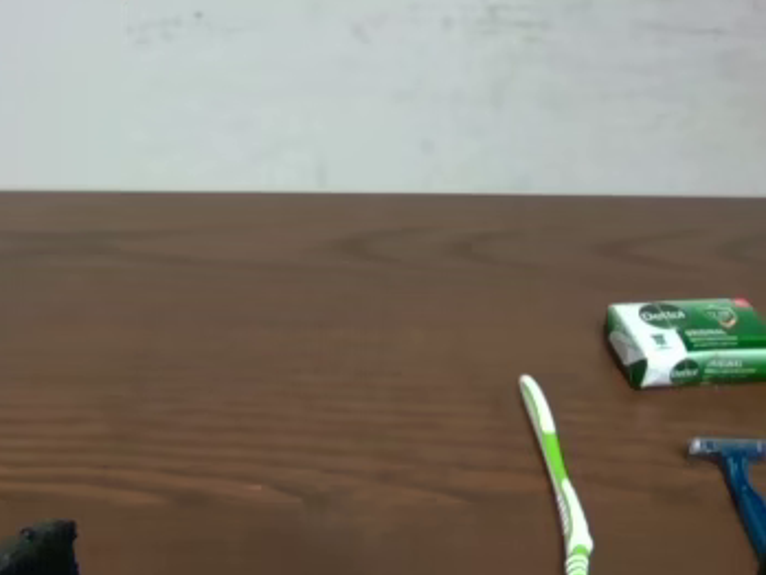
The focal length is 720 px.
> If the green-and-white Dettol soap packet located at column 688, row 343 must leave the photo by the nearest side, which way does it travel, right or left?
right
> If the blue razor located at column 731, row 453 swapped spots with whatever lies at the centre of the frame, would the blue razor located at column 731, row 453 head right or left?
left
